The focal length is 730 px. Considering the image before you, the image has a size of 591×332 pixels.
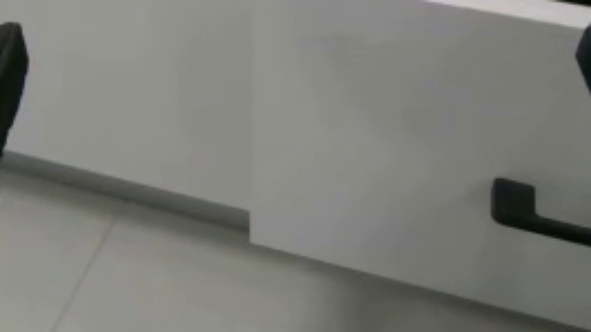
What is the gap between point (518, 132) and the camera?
1.193ft

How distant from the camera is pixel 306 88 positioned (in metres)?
0.38

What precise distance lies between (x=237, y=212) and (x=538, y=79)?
1.715ft

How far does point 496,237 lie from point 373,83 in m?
0.12

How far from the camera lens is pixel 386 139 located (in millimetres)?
390

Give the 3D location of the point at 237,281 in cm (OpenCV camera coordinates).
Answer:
(-6.5, 12.6, 81.1)

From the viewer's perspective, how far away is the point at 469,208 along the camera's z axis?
0.41m

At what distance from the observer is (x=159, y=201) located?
0.85 m

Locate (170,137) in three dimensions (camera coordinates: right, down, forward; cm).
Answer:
(-12.2, -2.8, 70.5)

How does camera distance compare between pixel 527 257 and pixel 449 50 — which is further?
pixel 527 257

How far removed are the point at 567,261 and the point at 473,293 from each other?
0.06 metres

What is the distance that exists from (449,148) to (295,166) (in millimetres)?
88

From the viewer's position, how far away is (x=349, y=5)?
1.107ft

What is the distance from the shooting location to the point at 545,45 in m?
0.33

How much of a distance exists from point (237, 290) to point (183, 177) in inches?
5.82

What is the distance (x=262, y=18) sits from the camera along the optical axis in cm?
35.6

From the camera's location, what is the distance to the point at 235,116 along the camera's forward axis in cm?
66.7

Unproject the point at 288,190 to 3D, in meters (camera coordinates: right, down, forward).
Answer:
(-0.004, 0.014, 0.436)

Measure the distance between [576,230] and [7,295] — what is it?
24.56 inches

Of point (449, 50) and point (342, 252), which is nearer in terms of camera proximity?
point (449, 50)

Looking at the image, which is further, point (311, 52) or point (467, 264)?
point (467, 264)
